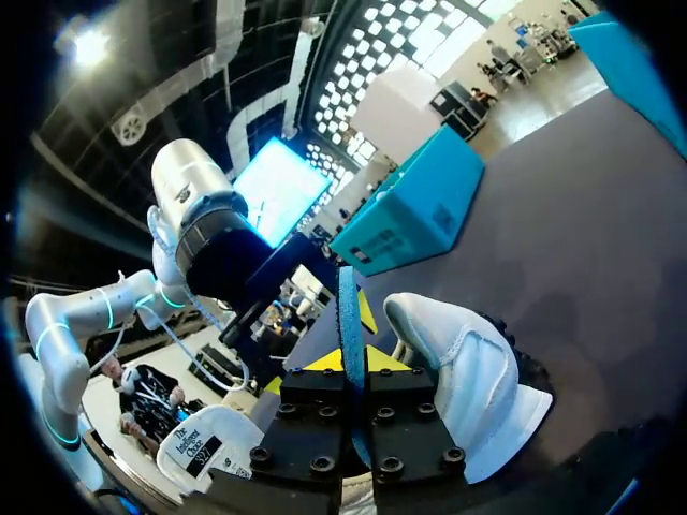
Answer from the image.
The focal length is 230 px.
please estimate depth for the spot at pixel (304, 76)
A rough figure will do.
468 centimetres
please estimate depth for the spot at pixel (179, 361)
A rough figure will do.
349 centimetres
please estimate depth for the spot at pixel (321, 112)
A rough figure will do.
568 centimetres
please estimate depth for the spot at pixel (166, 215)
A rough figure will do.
18 centimetres
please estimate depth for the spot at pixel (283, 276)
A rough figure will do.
19 centimetres
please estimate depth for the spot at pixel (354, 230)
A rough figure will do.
48 centimetres
